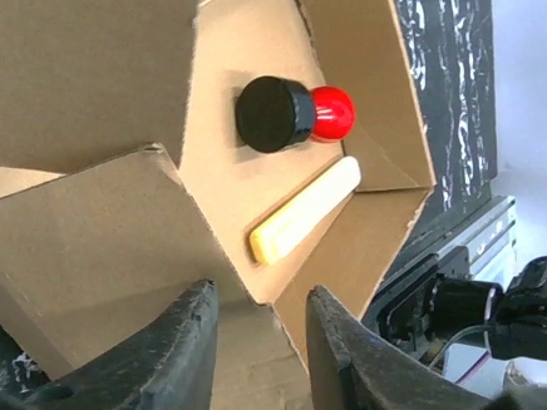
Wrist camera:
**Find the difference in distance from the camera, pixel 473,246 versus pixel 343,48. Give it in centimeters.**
Something like 29.2 cm.

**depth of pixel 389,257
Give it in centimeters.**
Depth: 34.0 cm.

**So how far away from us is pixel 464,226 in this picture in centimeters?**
Roughly 62.5 cm.

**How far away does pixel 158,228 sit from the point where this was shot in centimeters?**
13.7 cm from the camera.

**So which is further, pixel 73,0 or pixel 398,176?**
It would be pixel 398,176.

